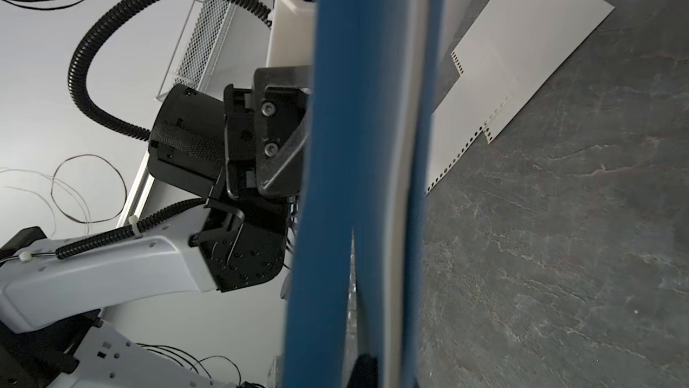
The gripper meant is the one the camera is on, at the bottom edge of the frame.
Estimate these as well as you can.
How far must you still advance to be level with the cream punched loose pages seen at (531,37)?
0.40m from the fingertips.
Is the cream punched loose pages seen at (531,37) found on the right side of the jaws from the camera's view? (Y/N)
Y
